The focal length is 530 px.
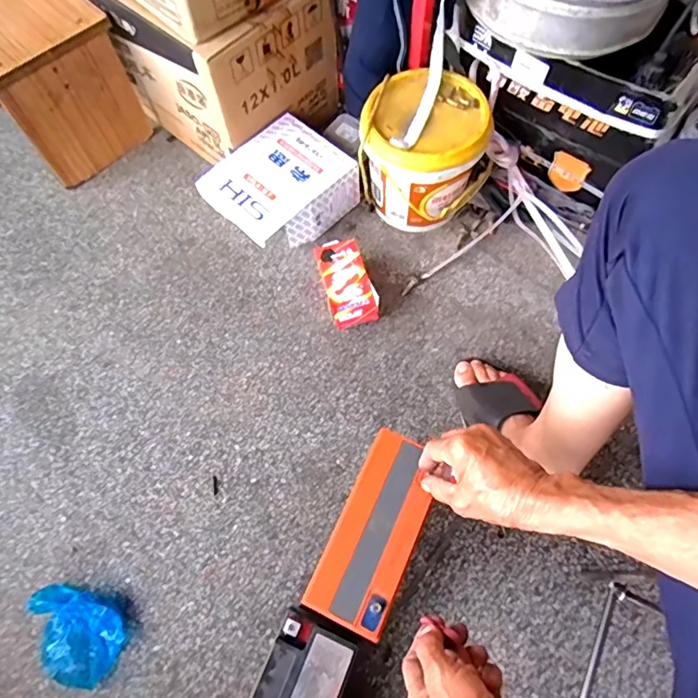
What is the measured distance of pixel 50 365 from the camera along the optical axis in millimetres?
757

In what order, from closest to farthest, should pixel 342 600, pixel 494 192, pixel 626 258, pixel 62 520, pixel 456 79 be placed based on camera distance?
pixel 626 258 → pixel 342 600 → pixel 62 520 → pixel 456 79 → pixel 494 192

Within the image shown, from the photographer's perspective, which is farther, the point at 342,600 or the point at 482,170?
the point at 482,170

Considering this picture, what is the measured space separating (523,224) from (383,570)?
22.38 inches

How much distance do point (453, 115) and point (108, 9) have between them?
0.507 metres

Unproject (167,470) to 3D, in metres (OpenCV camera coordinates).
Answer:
(-0.238, 0.160, 0.692)

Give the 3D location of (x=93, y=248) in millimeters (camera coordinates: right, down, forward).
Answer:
(-408, -161, 842)

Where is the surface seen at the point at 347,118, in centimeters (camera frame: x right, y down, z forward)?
(-0.2, -37.7, 86.3)

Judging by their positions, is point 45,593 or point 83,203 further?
point 83,203

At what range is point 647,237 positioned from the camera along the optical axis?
337mm

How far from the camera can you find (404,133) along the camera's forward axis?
71.1 centimetres

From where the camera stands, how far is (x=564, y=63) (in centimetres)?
66.0

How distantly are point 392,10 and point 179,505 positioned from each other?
69.8 centimetres

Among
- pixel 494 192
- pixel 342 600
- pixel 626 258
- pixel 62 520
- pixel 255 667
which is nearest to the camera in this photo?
pixel 626 258

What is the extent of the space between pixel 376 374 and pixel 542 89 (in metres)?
0.446

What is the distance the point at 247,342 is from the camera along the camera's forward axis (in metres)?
0.768

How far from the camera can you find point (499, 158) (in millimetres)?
785

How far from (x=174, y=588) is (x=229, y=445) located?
0.595ft

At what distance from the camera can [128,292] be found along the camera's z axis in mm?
802

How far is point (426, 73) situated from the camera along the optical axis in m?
0.741

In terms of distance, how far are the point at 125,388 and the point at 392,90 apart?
0.558m

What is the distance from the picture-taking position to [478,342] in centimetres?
75.6
